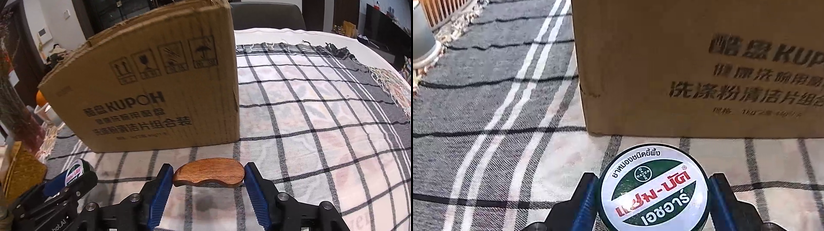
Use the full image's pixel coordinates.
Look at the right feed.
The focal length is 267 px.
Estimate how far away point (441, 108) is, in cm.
18.8
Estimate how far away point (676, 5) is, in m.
0.11
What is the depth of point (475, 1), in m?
0.33
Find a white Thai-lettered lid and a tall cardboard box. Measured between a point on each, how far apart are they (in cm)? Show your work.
White Thai-lettered lid: pixel (654, 199), depth ≈ 10.3 cm
Tall cardboard box: pixel (721, 26), depth ≈ 11.9 cm
Gap in the image plane ≈ 8.2 cm
Depth gap = 11.9 − 10.3 = 1.6 cm
Distance = √(gap in the image plane² + depth gap²) = √(8.2² + 1.6²) = 8.4 cm
